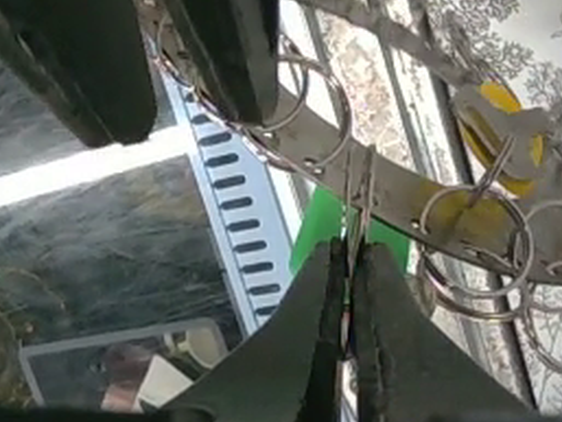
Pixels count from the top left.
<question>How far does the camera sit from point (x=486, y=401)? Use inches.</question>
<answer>approx. 3.2 in</answer>
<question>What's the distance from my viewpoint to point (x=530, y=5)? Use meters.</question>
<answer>approx. 0.328 m</answer>
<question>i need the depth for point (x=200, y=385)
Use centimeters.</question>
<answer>approx. 8.5 cm</answer>
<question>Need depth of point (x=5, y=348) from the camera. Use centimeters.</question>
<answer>approx. 52.1 cm</answer>
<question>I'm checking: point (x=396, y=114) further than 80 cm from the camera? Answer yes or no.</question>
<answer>no</answer>
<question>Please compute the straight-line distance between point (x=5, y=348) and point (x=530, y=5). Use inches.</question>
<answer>approx. 14.2 in</answer>
